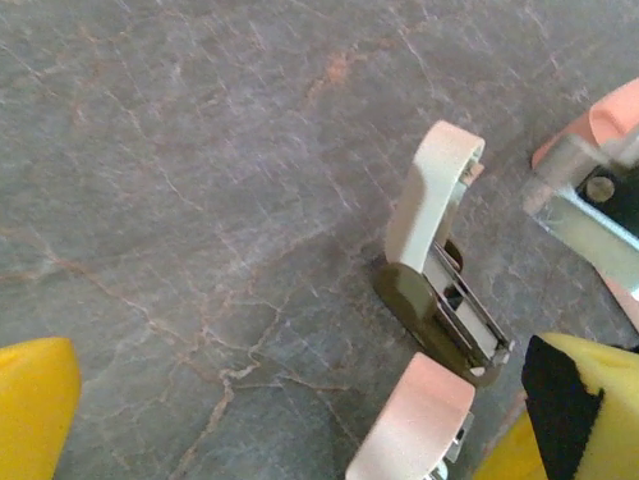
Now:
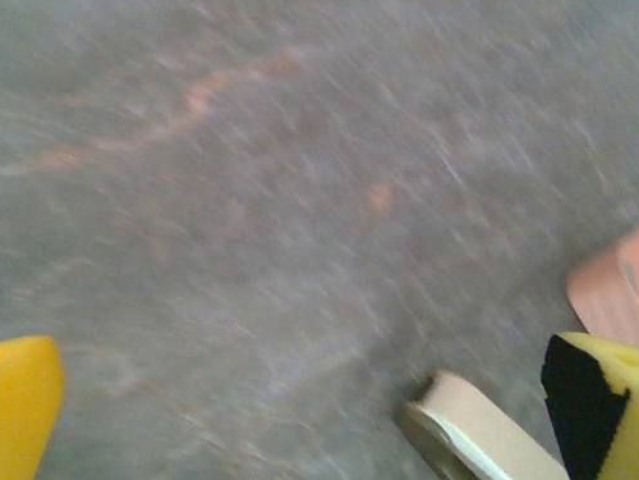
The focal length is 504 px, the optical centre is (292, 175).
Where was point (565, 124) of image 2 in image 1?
[518, 11]
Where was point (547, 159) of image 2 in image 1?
[503, 42]
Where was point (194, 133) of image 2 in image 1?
out of view
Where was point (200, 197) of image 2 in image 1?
[128, 58]
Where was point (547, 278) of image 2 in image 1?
[512, 156]
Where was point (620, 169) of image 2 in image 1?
[571, 57]
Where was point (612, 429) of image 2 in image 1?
on the gripper
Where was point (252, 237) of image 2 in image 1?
[195, 104]
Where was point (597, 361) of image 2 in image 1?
on the gripper
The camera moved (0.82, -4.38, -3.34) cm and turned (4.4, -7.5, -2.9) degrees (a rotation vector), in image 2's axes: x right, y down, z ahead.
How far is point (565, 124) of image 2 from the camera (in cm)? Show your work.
In image 1: (518, 11)
Lens distortion: small
Without the rotation = (518, 11) rotated by (-4.4, 7.5, 2.9) degrees = (604, 57)
Parallax in y = 57 - 124 = -67 px
Pixels from centre = 57 - 175 = -118 px
Depth = (focal length × move down - pixels from centre × move ahead) / parallax = (504 × (-4.38) - (-118) × (-3.34)) / (-67) = (-2207.52 - 394.12) / (-67) = -2601.64 / (-67) = 38.8 cm
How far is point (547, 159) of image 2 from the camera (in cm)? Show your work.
In image 1: (503, 42)
Lens distortion: small
Without the rotation = (503, 42) rotated by (-4.4, 7.5, 2.9) degrees = (587, 88)
Parallax in y = 88 - 159 = -71 px
Pixels from centre = 88 - 175 = -87 px
Depth = (focal length × move down - pixels from centre × move ahead) / parallax = (504 × (-4.38) - (-87) × (-3.34)) / (-71) = (-2207.52 - 290.58) / (-71) = -2498.1 / (-71) = 35.2 cm
